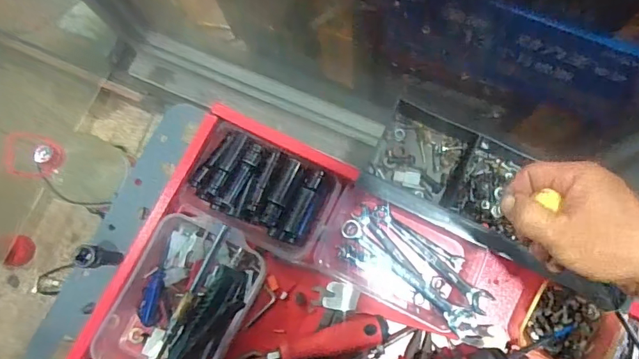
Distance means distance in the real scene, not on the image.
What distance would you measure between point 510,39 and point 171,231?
0.49 m

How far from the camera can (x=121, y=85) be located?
130.5cm

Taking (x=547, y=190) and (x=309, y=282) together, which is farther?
(x=309, y=282)

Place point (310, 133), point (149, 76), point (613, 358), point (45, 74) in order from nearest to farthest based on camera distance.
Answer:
point (613, 358)
point (310, 133)
point (149, 76)
point (45, 74)

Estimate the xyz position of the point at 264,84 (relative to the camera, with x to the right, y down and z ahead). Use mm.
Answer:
(-124, -215, 1091)

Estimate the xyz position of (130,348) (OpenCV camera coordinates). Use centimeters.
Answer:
(-21.2, 19.0, 55.0)

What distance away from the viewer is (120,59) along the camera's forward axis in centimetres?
127.3

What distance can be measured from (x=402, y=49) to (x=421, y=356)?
469 millimetres

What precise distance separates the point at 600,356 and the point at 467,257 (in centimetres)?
16.2

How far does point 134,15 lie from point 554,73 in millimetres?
851

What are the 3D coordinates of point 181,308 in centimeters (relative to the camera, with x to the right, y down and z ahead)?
(-14.2, 13.4, 50.2)

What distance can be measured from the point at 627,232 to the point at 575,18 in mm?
347

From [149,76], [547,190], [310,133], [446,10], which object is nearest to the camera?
[547,190]

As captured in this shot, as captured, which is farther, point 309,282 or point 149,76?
point 149,76

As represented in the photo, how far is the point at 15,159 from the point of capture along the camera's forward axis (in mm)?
964

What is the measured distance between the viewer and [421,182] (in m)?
0.55

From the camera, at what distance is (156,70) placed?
1.20 m

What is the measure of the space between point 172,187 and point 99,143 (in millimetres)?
735

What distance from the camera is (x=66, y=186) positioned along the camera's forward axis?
1.13m

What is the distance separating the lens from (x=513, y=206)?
32.9cm

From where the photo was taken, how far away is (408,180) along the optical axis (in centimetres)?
55.0

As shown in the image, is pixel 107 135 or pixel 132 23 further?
pixel 107 135

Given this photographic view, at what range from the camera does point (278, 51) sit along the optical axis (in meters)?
1.02
